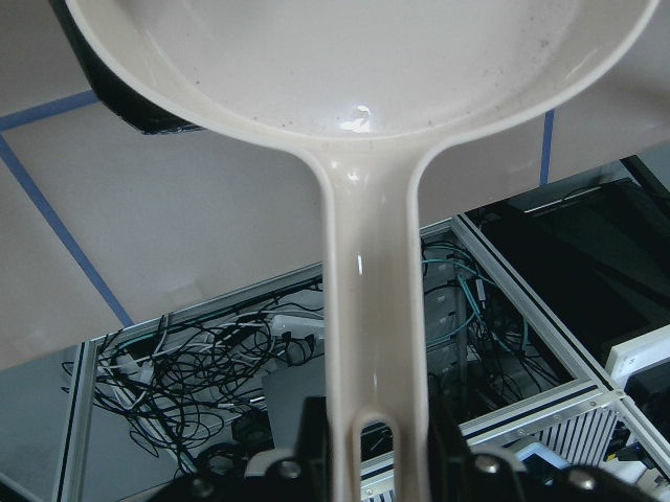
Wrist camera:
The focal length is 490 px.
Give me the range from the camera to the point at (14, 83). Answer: 14.6 in
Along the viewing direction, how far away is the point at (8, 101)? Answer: 14.8 in
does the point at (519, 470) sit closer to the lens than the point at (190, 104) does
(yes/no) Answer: Yes
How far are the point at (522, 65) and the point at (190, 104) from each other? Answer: 5.4 in
